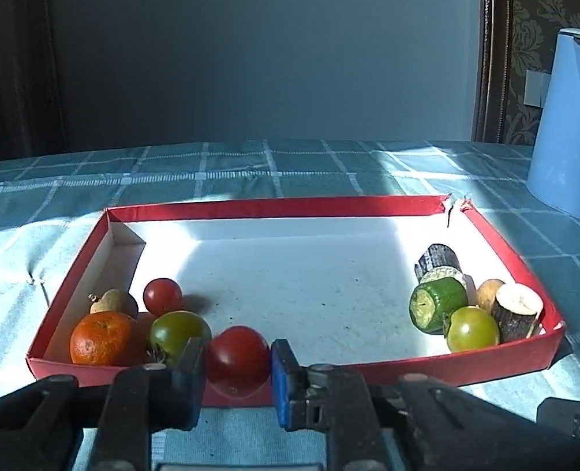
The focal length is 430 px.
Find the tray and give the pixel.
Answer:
[413,363]

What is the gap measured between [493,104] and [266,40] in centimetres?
60.9

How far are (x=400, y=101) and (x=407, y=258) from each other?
862mm

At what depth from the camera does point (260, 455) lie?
0.617 ft

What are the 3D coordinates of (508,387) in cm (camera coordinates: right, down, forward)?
(13.5, 9.0, 22.6)

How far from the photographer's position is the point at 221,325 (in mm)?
269

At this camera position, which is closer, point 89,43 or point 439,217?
point 439,217

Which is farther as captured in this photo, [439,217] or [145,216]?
[439,217]

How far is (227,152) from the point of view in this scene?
1.950 ft

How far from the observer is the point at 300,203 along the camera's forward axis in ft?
1.22

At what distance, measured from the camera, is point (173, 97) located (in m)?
1.16

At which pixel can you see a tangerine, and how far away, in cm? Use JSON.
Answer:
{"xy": [101, 339], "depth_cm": 20.5}

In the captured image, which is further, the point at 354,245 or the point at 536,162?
the point at 536,162

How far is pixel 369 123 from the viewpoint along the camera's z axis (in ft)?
3.73

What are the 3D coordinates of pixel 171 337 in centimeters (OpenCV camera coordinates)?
(-6.2, 5.4, 21.7)

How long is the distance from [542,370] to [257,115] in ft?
3.46

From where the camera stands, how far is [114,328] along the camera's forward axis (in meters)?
0.21

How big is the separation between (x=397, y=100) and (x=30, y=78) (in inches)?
41.86

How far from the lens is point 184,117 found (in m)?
1.19
